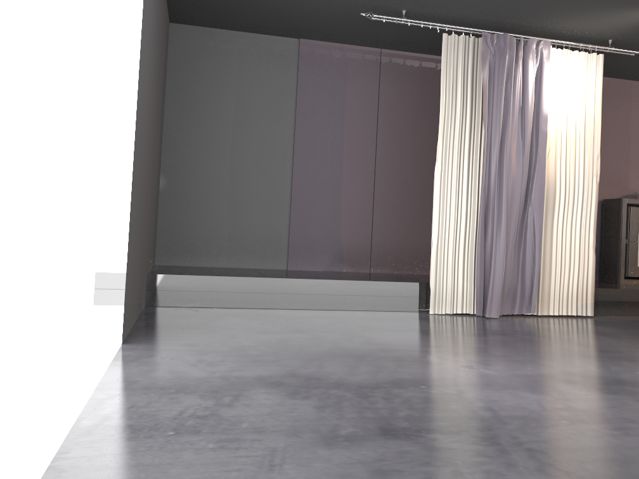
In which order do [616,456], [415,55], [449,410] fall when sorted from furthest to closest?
1. [415,55]
2. [449,410]
3. [616,456]

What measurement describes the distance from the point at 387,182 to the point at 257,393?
173 inches

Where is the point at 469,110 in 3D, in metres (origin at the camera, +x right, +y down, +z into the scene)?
(1.53, -1.32, 5.67)

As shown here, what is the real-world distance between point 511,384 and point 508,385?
0.04 metres

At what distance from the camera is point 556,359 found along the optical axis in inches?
151

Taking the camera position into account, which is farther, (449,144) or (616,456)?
(449,144)

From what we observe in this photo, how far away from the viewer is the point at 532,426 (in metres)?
2.46

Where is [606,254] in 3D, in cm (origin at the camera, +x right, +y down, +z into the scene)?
(370, 19, 725)

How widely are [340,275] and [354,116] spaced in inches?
76.1

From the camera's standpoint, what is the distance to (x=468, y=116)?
5675mm

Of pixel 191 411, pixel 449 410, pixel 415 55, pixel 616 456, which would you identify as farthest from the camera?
pixel 415 55

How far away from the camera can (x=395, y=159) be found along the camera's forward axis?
6740mm

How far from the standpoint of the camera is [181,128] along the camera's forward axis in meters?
6.21

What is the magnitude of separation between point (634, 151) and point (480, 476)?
273 inches

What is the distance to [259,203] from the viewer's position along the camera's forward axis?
6.43m

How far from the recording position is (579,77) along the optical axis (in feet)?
19.5

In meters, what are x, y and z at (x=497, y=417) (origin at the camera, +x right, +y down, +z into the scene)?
(0.79, 0.79, 2.54)

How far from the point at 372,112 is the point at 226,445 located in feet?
17.1

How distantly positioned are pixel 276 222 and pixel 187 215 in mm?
993

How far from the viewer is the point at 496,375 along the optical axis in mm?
3310

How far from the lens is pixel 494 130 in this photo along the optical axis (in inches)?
220

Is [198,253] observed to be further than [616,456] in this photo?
Yes

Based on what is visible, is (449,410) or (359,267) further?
(359,267)
